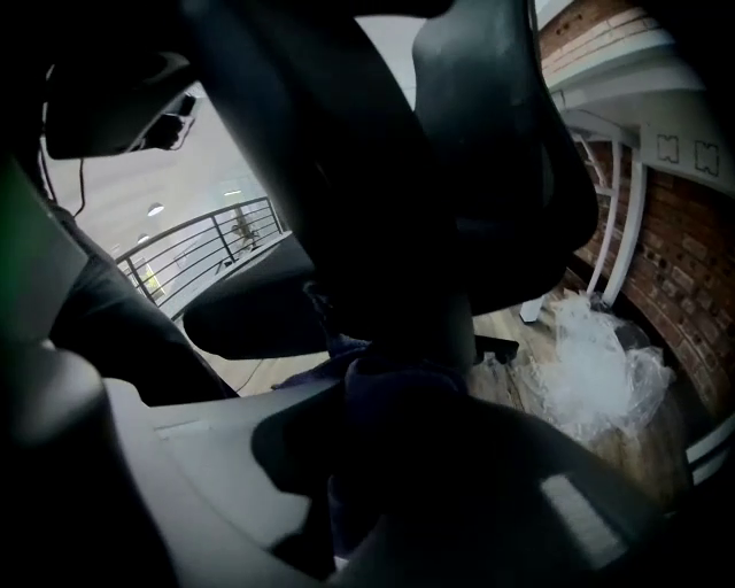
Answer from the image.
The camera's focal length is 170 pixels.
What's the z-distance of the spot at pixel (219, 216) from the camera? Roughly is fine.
It's 2.2 m away.

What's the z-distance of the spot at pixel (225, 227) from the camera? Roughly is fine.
It's 2.4 m away.

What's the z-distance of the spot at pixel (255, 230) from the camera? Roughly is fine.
It's 3.1 m away.

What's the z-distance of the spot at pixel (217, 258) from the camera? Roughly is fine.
It's 2.4 m away.

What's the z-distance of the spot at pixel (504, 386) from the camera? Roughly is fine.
It's 0.4 m away.

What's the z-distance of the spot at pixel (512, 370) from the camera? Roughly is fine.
It's 0.4 m away.

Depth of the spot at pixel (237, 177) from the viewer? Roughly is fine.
Its depth is about 2.8 m.

